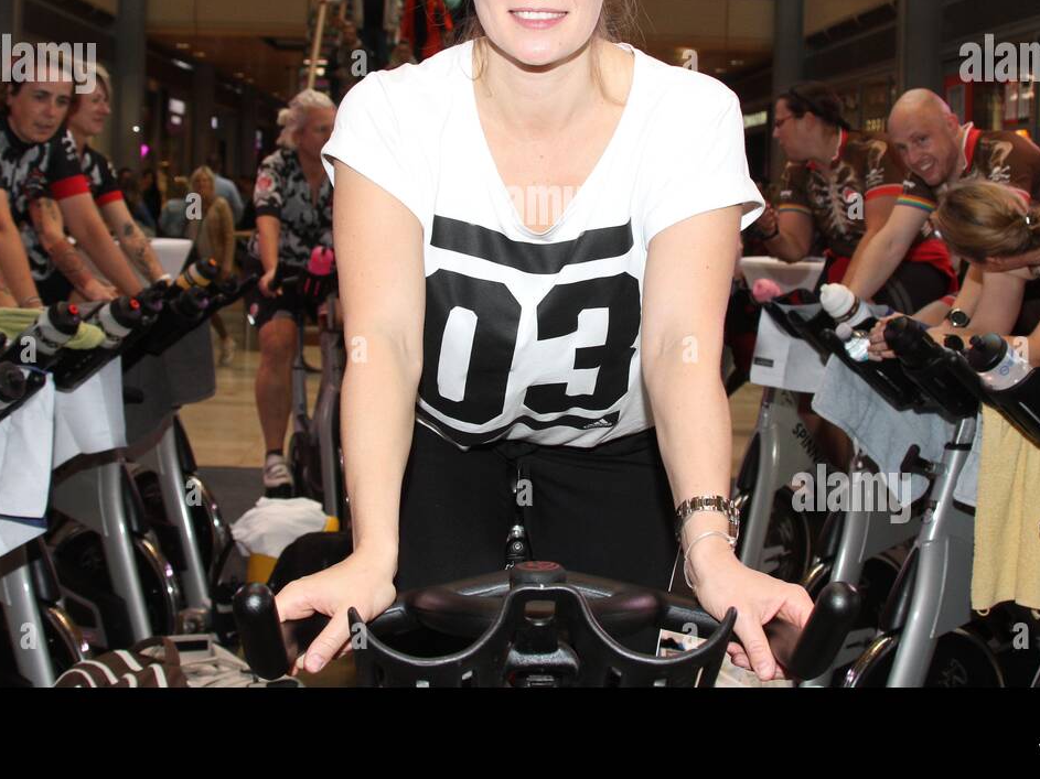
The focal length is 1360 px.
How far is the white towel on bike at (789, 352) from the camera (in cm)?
366.0
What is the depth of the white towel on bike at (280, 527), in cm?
376.2
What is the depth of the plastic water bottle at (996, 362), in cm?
221.3
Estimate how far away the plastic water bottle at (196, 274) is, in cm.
344.7
